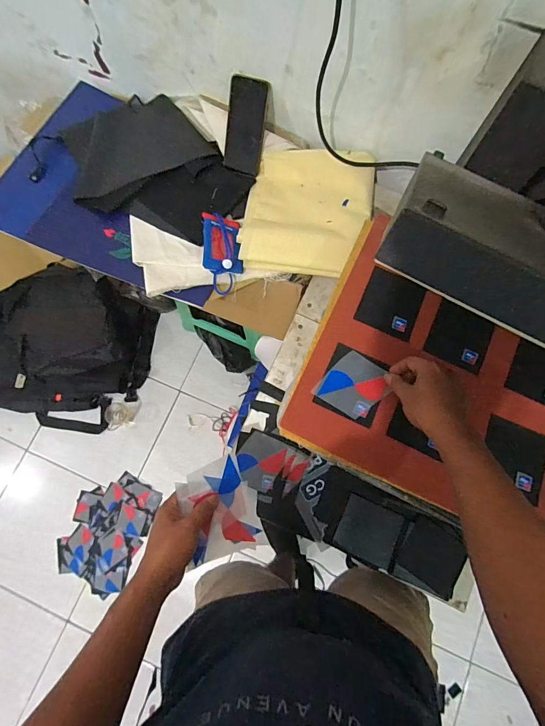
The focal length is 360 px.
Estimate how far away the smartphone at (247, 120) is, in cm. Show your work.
Opposite edges: (252, 77), (239, 173)
Real size across the view: about 19.6 cm
Size in pixels = sqrt((252 - 239)^2 + (173 - 77)^2) = 97 px
Depth = focal length * real size / size in pixels = 360 * 19.6 / 97 = 72.7 cm
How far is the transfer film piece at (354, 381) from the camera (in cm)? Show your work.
Opposite edges: (374, 363), (336, 410)
Real size across the view: about 8.9 cm
Size in pixels = sqrt((374 - 336)^2 + (410 - 363)^2) = 60 px
Depth = focal length * real size / size in pixels = 360 * 8.9 / 60 = 53.4 cm
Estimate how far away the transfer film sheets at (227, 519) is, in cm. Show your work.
Opposite edges: (209, 463), (229, 555)
Real size across the view: about 13.2 cm
Size in pixels = sqrt((229 - 209)^2 + (555 - 463)^2) = 94 px
Depth = focal length * real size / size in pixels = 360 * 13.2 / 94 = 50.6 cm
